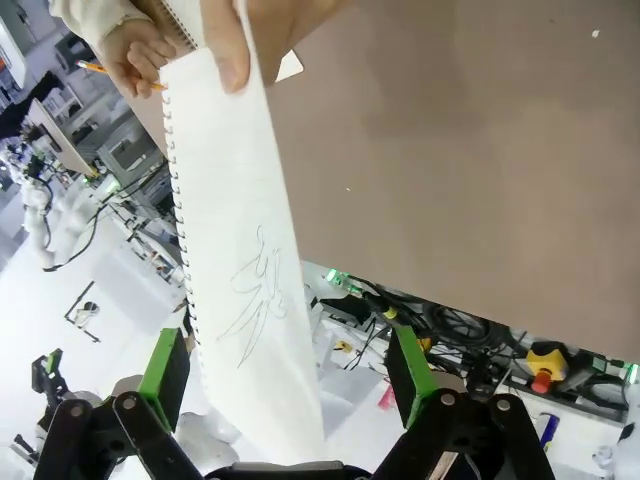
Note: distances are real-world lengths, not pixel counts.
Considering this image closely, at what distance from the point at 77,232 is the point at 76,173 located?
1.377 ft

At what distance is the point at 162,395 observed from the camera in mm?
96

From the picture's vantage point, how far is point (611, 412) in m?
0.620

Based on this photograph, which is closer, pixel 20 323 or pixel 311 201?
pixel 311 201

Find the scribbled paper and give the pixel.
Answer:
(245, 290)

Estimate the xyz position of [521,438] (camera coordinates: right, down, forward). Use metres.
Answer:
(0.053, 0.050, 0.076)

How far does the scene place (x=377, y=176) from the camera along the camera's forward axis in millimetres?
385

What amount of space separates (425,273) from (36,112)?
2.169 meters

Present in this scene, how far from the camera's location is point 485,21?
188mm

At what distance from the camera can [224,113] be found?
0.160 m

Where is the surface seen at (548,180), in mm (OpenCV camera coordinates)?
(184, -55, 251)

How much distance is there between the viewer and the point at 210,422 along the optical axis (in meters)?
0.860

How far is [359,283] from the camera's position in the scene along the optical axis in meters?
0.877

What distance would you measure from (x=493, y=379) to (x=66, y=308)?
107.42 inches

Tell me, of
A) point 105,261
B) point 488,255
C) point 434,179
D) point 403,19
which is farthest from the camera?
point 105,261

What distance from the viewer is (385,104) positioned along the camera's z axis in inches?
11.82

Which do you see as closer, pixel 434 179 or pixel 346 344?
pixel 434 179

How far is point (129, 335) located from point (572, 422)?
8.854 ft
